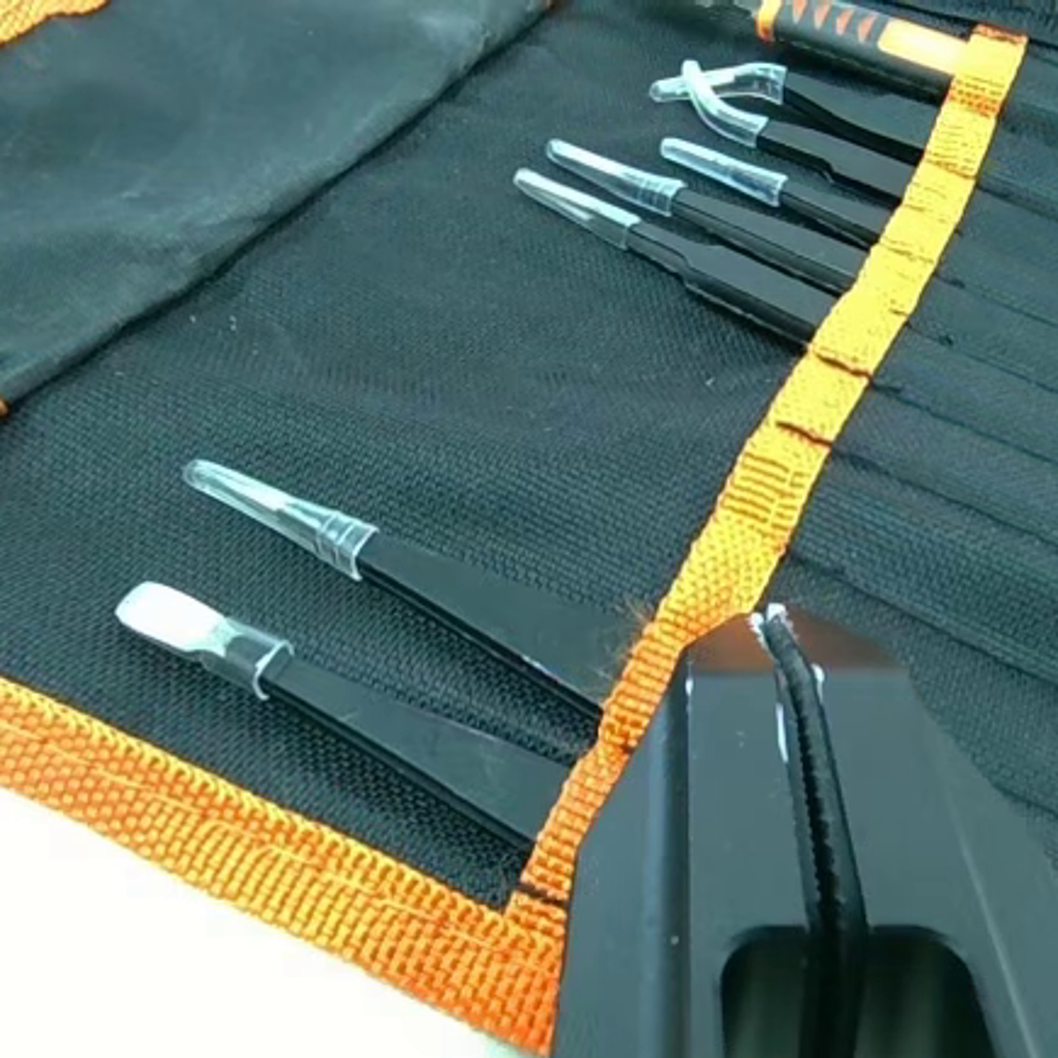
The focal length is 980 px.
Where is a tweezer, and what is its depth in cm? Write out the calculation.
Location: (813, 256)
Edges: (547, 147), (855, 274)
Size in pixels = √((855 − 547)² + (274 − 147)²) = 333 px
Actual size ≈ 5.4 cm
Distance from the camera = focal length × actual size ÷ size in pixels = 980 × 5.4 ÷ 333 = 15.9 cm
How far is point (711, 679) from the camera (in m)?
0.08
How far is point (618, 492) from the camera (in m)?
0.12
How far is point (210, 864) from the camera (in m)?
0.09
